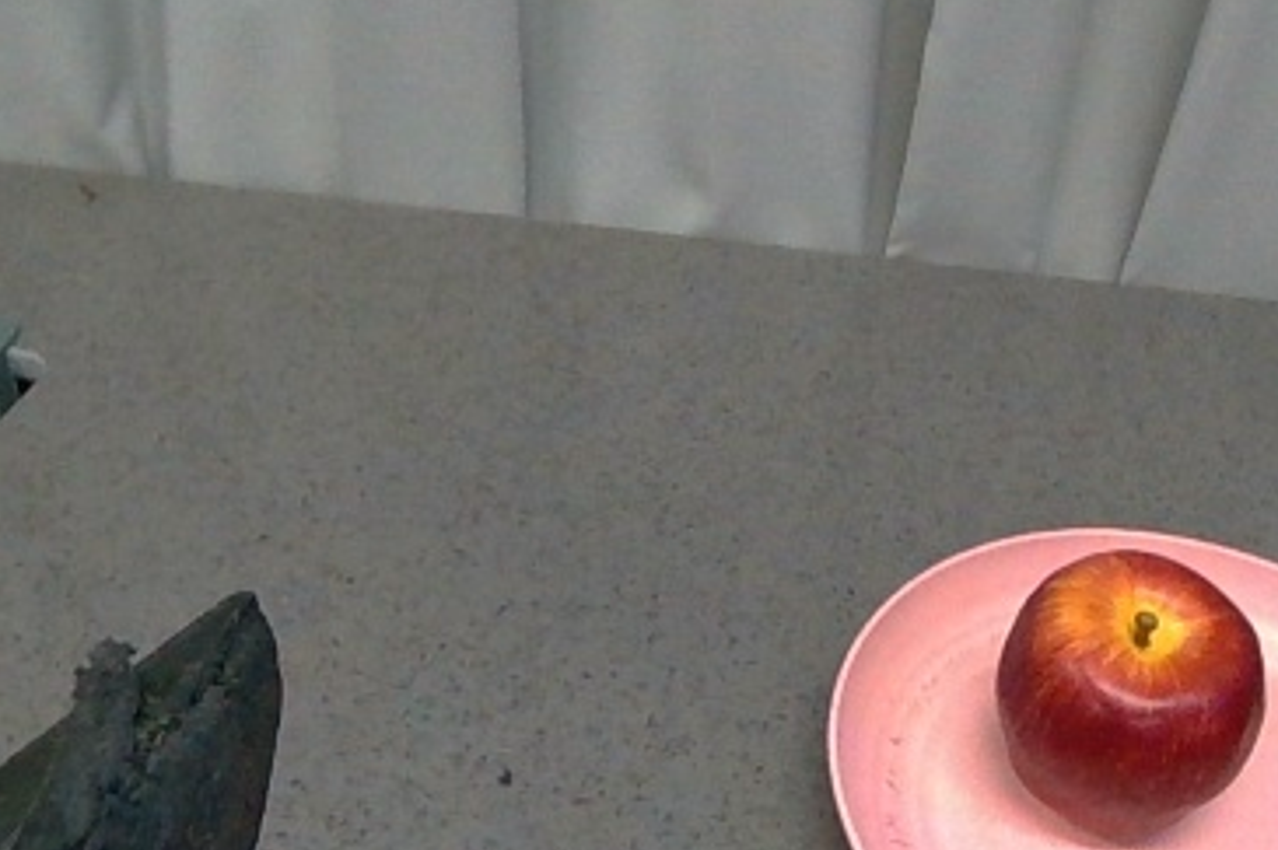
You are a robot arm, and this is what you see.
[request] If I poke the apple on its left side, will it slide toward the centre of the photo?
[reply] no
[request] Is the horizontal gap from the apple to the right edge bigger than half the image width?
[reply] no
